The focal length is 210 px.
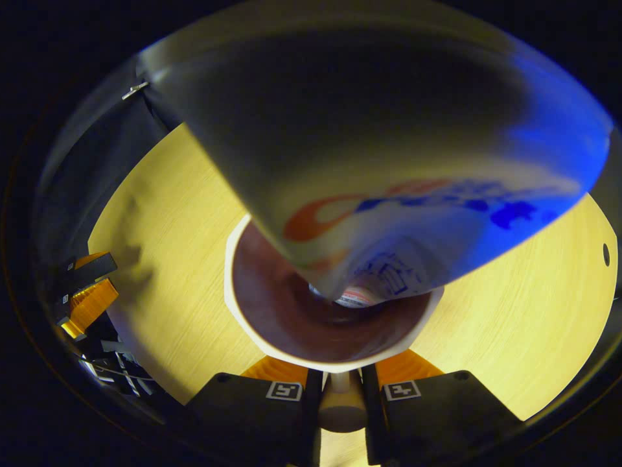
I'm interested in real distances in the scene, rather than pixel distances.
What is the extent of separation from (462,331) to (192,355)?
27.8 cm

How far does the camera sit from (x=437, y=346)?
0.128 meters

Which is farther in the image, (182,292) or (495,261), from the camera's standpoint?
(182,292)

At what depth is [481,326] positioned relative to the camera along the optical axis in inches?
4.83

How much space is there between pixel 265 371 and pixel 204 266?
163 mm

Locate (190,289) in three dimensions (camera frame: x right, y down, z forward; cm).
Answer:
(-13.8, 6.8, 19.7)

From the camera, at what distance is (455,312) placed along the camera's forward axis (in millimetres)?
136

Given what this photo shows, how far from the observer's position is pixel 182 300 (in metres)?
0.194

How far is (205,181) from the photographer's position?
0.261m

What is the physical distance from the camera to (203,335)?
6.84 inches

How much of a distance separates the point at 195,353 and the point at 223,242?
14.8 centimetres

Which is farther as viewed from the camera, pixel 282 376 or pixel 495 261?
pixel 495 261

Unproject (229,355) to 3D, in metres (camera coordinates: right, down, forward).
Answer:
(-0.085, 0.133, 0.161)

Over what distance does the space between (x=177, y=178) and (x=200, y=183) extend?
0.242ft

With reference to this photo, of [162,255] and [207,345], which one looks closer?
[207,345]

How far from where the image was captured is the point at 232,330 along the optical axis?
17.1 cm

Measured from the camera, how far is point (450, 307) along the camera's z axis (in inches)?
5.49

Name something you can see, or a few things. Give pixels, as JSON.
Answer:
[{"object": "tube", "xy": [390, 162]}]
